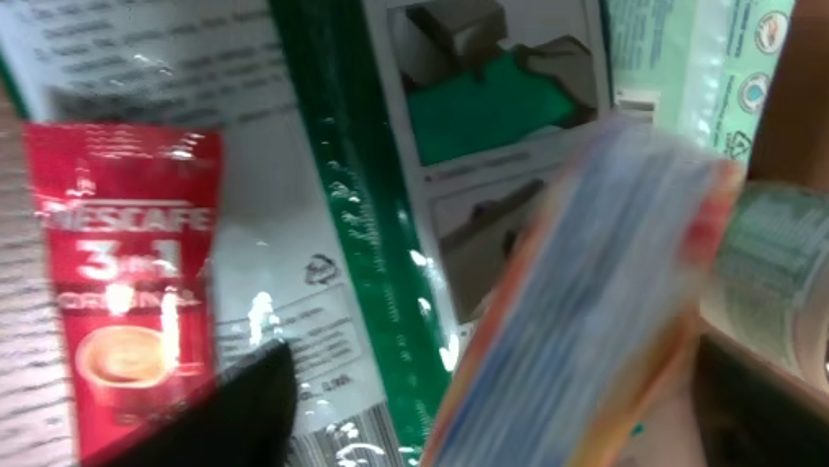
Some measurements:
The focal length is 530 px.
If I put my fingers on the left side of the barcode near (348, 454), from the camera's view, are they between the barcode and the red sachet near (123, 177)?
Yes.
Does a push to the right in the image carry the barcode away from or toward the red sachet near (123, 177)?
Away from.
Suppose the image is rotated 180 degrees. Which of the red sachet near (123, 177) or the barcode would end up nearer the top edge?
The barcode.
